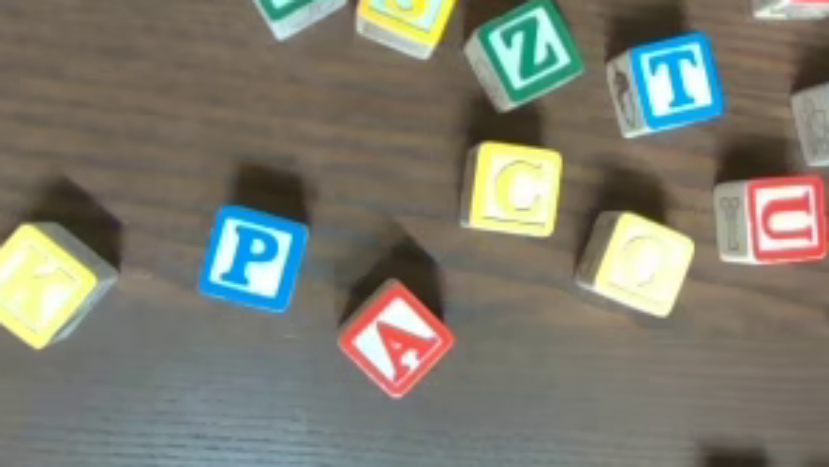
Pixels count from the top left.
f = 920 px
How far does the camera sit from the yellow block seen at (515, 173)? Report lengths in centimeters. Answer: 31.9 centimeters.
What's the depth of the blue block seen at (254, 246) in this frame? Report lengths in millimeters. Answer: 307 millimeters.
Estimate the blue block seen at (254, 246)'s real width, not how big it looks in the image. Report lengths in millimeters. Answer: 31 millimeters.
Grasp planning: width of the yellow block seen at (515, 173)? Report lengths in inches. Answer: 1.2 inches.
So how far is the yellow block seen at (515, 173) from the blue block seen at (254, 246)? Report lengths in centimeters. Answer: 9.2 centimeters.
